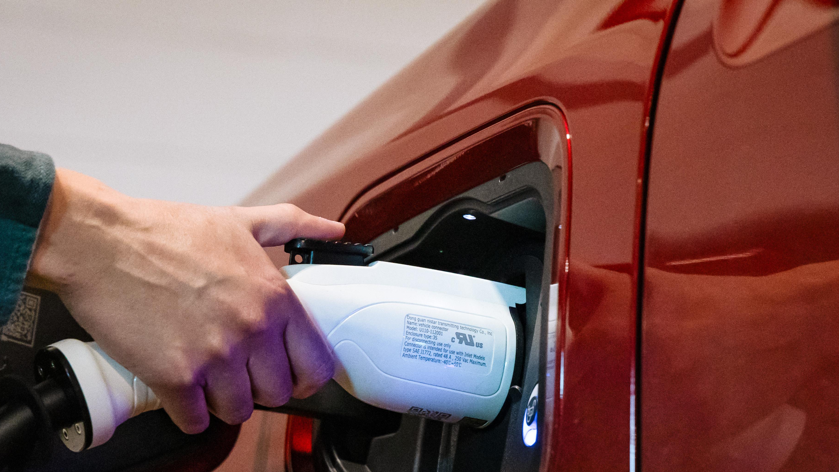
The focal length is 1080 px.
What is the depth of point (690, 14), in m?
0.395
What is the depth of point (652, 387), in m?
0.371
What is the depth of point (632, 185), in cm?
39.4
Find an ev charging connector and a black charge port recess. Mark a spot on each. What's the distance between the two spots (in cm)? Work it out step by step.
Ev charging connector: at (364, 334), depth ≈ 50.5 cm
Black charge port recess: at (434, 454), depth ≈ 55.0 cm
Offset in the image plane ≈ 6.9 cm
Depth offset = 55.0 − 50.5 = 4.5 cm
Total distance = √(offset in the image plane² + depth offset²) = √(6.9² + 4.5²) = 8.2 cm
